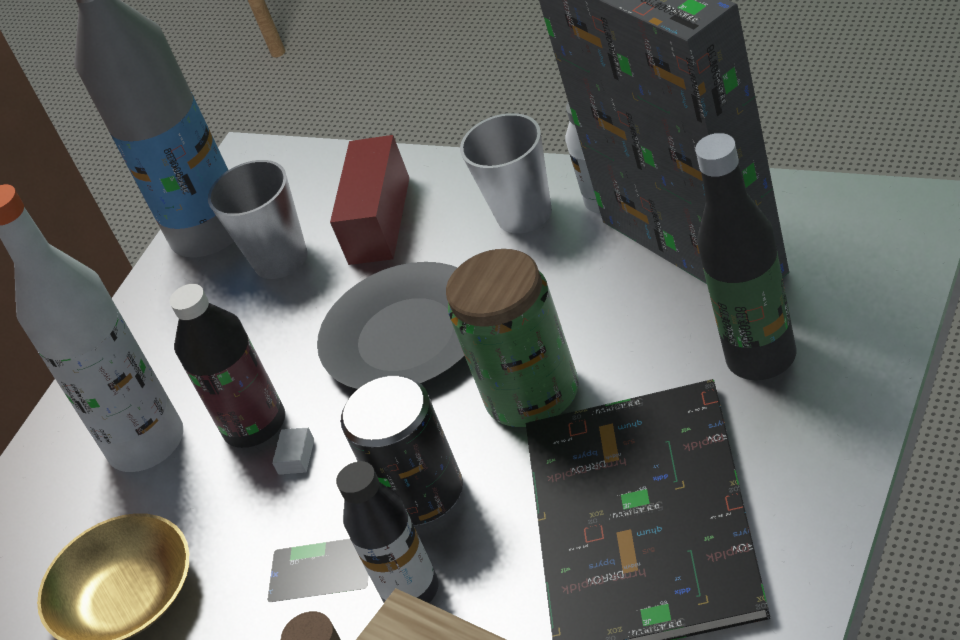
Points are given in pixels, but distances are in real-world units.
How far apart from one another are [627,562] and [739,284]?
23.5 cm

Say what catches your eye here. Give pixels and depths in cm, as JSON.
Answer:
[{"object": "bottle", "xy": [225, 369], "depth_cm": 147.6}, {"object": "block", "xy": [370, 200], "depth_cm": 165.0}]

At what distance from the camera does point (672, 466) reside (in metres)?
1.381

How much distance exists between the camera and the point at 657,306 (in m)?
1.531

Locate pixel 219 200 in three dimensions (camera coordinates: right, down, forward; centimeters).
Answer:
(-25.1, -11.5, 167.0)

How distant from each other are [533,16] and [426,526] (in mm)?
1794

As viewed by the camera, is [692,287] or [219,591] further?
[692,287]

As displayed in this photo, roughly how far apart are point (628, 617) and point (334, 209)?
550 mm

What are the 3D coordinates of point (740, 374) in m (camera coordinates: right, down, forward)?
(0.217, 0.045, 1.444)

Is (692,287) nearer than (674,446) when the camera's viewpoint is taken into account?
No

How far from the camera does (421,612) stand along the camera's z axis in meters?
1.222

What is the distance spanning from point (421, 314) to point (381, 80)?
1515mm

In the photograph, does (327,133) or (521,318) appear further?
(327,133)

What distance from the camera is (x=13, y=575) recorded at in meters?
1.507

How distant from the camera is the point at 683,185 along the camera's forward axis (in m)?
1.452

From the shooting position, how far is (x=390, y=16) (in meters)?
3.185

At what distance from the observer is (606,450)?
4.629 ft

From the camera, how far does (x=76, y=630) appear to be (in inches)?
56.25
